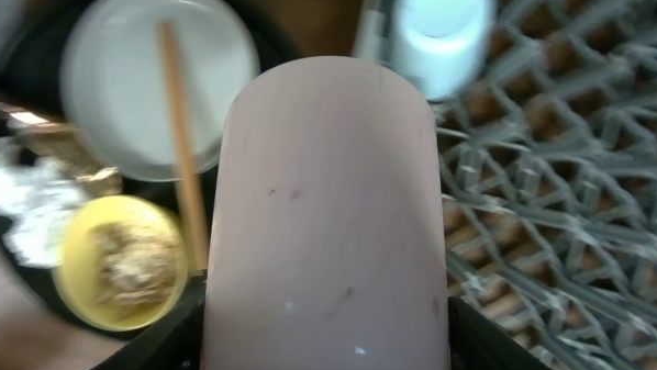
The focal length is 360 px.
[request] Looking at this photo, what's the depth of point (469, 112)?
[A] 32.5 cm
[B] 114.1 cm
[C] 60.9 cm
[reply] [A]
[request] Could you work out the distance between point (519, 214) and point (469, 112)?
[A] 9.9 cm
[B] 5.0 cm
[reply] [A]
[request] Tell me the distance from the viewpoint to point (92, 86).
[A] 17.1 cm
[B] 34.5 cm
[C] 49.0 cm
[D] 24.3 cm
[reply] [B]
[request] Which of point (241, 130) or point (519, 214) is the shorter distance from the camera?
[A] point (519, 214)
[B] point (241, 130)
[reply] [B]
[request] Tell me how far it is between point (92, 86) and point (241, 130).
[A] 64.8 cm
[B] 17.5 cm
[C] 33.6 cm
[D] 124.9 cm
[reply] [C]
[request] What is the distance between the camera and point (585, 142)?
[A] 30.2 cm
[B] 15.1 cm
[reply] [A]
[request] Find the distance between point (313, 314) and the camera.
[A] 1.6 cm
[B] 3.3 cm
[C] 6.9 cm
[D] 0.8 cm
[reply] [C]
